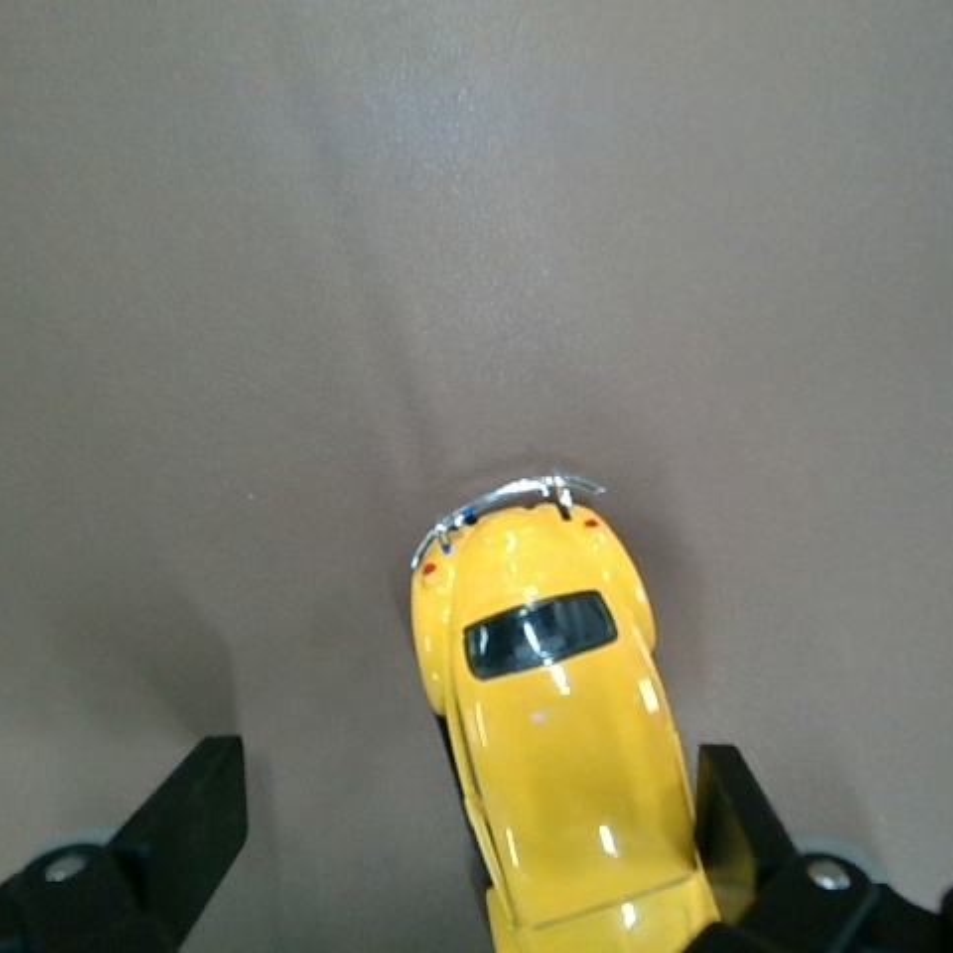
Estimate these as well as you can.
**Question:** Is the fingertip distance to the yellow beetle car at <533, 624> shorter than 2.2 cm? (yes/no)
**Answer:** No.

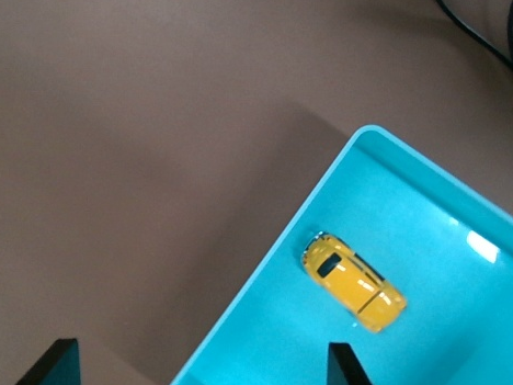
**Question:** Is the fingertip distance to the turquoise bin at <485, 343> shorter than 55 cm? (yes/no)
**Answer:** Yes.

